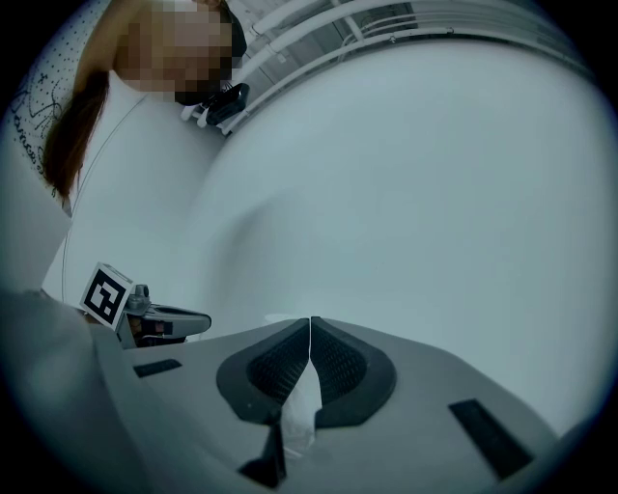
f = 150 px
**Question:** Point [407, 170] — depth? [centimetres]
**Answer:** Somewhere near 16.1 cm.

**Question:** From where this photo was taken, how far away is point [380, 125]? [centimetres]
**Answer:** Approximately 20.7 cm.

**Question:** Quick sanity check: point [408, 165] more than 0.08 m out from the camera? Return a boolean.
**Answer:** true

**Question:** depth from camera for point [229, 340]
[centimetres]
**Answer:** The depth is 6.5 cm.

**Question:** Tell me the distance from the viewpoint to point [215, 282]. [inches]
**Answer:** 13.3 in.

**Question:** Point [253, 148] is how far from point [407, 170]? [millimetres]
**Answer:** 601 mm

